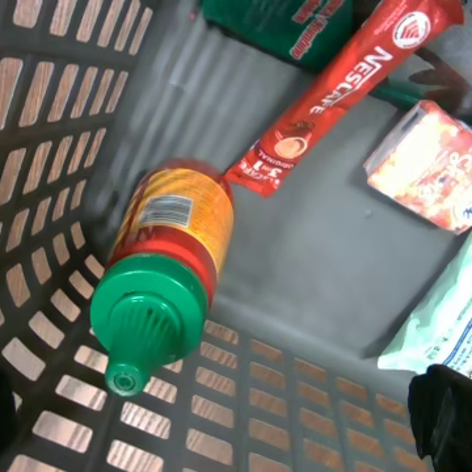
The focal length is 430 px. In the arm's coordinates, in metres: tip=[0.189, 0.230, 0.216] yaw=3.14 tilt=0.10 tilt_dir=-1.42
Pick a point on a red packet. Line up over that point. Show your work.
Red packet: pixel (408, 21)
Spot straight below the gripper: (221, 232)
Error right in the image ≈ 0.075 m
Error up in the image ≈ 0.088 m
Image right, in the arm's axes = (cos(yaw), sin(yaw)) = (cos(3.14), sin(3.14)) = (-1.000, 0.002)
Image up, in the arm's axes = (-sin(yaw), cos(yaw)) = (-0.002, -1.000)
Move = error right * image right + error up * image up = 0.075 * (-1.000, 0.002) + 0.088 * (-0.002, -1.000) = (-0.075, -0.088) m
Goal = tip + move = (0.189, 0.230) + (-0.075, -0.088) = (0.114, 0.142) m
Distance to move = sqrt((-0.075)^2 + (-0.088)^2) = 0.116 m
Lined up before the move (within 0.02 m)? 0.116 >= 0.02, so no
